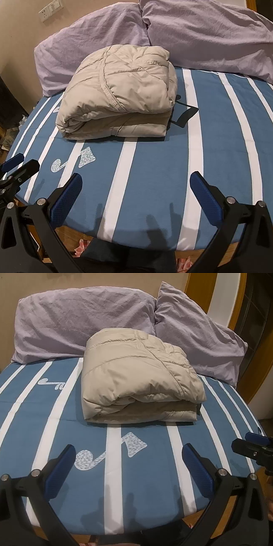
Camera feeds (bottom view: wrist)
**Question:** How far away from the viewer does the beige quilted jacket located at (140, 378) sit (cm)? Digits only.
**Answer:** 21.6

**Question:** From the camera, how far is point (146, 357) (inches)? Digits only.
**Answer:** 10.1

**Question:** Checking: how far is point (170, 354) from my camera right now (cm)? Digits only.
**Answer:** 31.0

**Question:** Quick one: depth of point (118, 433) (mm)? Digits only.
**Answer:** 250

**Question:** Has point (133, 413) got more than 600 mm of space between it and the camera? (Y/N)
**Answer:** N.

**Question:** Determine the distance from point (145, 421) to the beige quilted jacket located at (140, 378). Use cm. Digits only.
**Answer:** 9.9

